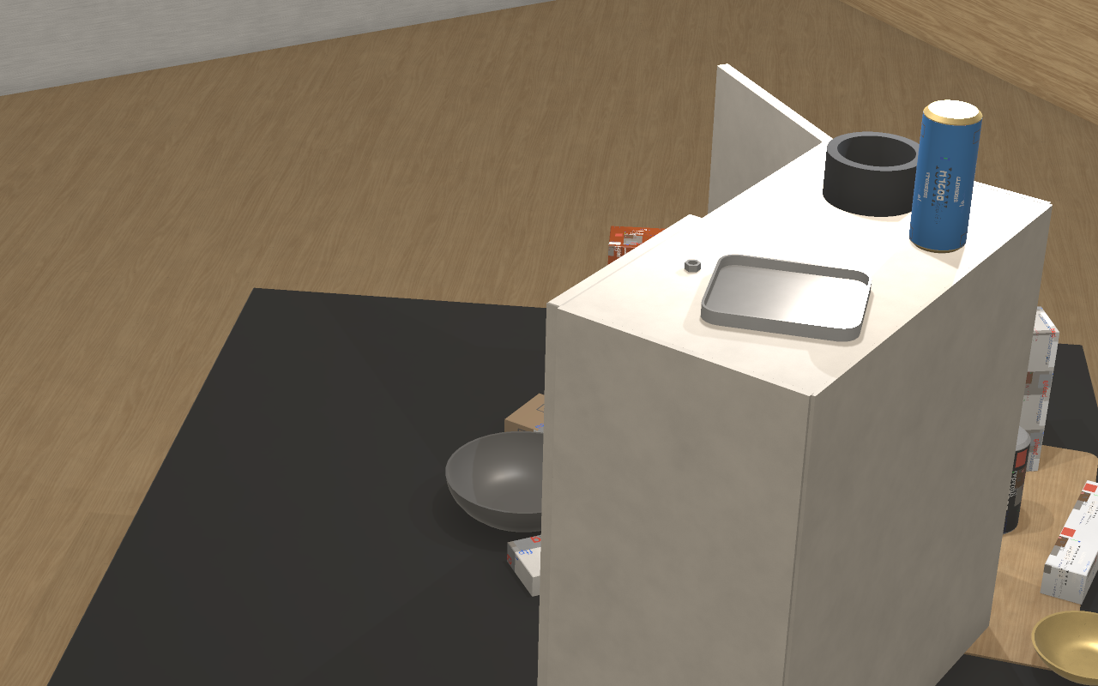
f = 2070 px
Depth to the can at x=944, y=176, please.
The camera is 1.87 metres from the can at x=944, y=176.
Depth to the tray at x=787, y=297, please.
The camera is 1.82 metres from the tray at x=787, y=297.
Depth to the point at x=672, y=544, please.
The camera is 1.83 metres from the point at x=672, y=544.
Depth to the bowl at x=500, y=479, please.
The camera is 2.48 metres from the bowl at x=500, y=479.
